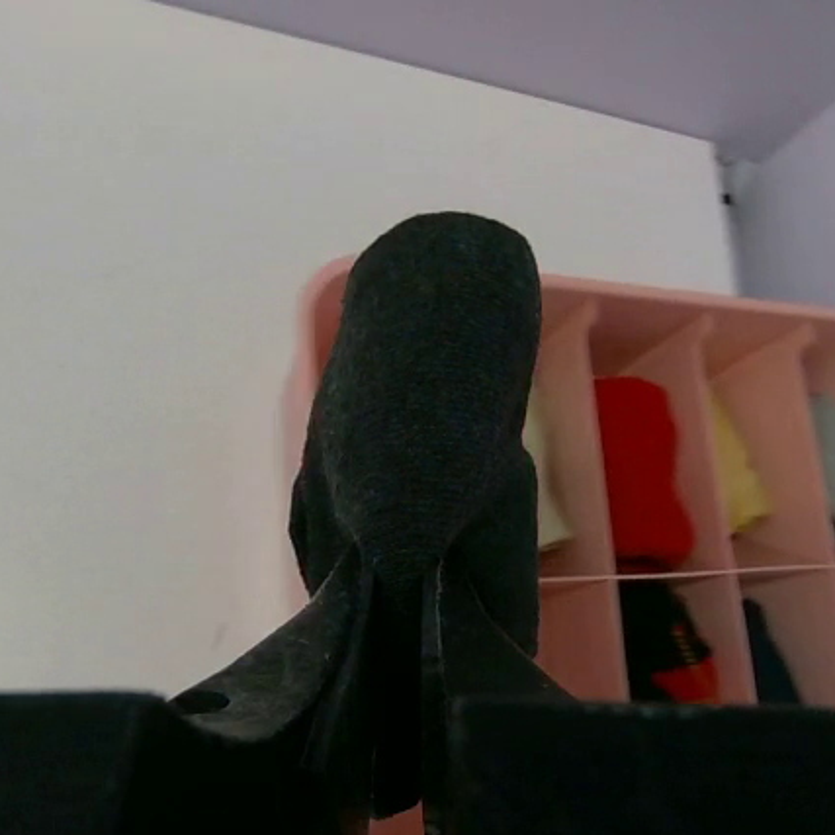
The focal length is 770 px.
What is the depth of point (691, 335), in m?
0.353
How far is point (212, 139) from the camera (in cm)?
35.6
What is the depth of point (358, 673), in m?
0.086
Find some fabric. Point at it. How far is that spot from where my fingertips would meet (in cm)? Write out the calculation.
Where the fingertips would meet: at (404, 561), depth ≈ 14.9 cm
Fabric: at (654, 532), depth ≈ 32.7 cm
Ahead = object depth - fingertip depth = 32.7 - 14.9 = 17.8 cm
Right of the fingertips ≈ 10.0 cm
Down from the fingertips ≈ 1.0 cm
Straight-line distance = sqrt(ahead^2 + right^2 + down^2) = sqrt(17.8^2 + 10.0^2 + 1.0^2) = 20.4 cm
